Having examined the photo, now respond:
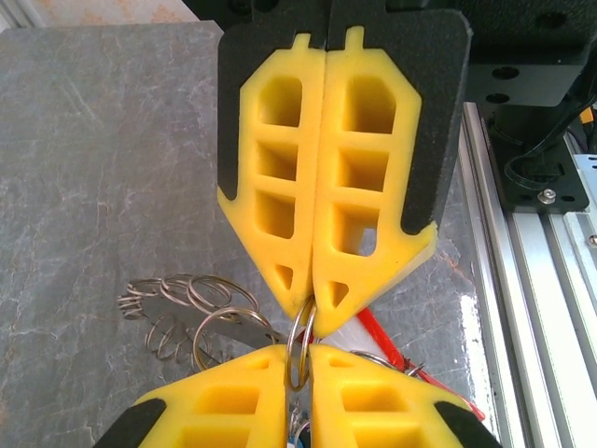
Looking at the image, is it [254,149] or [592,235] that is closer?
[254,149]

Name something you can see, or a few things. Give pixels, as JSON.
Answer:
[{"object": "keyring", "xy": [298, 346]}]

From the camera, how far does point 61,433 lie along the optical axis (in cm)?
26.1

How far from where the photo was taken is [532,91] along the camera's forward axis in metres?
0.104

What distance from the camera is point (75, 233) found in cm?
36.1

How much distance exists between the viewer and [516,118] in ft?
1.108

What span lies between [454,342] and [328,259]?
0.234 m

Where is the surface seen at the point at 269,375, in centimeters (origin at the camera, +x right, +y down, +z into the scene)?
(-0.5, 3.0, 7.3)

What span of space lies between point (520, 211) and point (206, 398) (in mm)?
339

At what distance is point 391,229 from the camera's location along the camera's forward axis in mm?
73

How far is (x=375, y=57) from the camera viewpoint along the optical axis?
0.221 feet

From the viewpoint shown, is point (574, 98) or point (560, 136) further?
point (560, 136)

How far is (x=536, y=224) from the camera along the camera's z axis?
32.0 cm

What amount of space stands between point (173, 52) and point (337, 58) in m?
0.541

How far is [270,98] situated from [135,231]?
314 millimetres

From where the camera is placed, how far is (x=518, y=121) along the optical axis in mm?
337

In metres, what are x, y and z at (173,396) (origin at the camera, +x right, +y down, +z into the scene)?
(-0.022, 0.031, 0.066)

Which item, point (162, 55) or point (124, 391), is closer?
point (124, 391)
